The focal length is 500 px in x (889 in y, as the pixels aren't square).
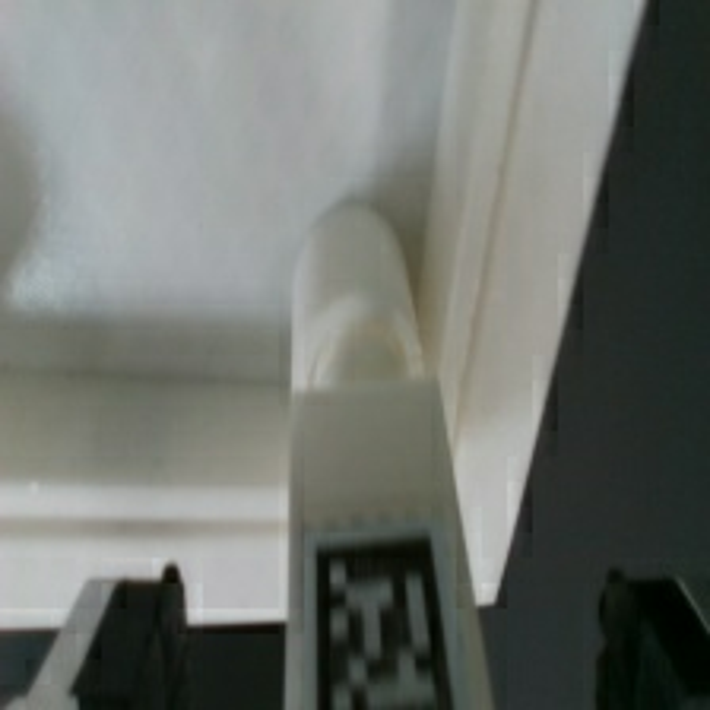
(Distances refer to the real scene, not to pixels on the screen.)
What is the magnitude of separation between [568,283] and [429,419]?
4.1 centimetres

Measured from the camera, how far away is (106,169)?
0.123 m

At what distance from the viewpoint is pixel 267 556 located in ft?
0.451

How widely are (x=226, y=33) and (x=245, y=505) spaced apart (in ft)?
0.215

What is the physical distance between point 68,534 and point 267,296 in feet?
0.201

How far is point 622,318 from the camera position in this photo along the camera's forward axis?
0.156 m

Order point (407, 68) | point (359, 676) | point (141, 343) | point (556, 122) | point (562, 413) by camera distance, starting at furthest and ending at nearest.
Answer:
point (562, 413)
point (141, 343)
point (407, 68)
point (556, 122)
point (359, 676)

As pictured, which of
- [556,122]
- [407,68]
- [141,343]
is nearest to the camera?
[556,122]

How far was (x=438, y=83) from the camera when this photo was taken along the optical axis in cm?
12.3

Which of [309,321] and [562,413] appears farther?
[562,413]

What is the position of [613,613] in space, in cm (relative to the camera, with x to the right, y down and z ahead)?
(4.1, 2.4, 8.2)

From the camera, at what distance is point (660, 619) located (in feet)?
0.245

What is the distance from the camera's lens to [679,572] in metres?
0.203

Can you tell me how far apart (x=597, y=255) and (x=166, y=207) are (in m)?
0.120

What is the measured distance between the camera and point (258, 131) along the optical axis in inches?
4.84

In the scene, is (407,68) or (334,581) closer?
(334,581)

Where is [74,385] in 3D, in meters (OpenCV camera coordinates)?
(-0.080, 0.006, 0.140)

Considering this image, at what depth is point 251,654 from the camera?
0.638 ft

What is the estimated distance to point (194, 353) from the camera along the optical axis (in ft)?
0.471

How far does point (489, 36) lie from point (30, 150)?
0.106 metres

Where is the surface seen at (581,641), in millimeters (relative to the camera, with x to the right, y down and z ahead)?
(94, 70, 213)

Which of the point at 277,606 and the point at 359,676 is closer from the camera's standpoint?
the point at 359,676
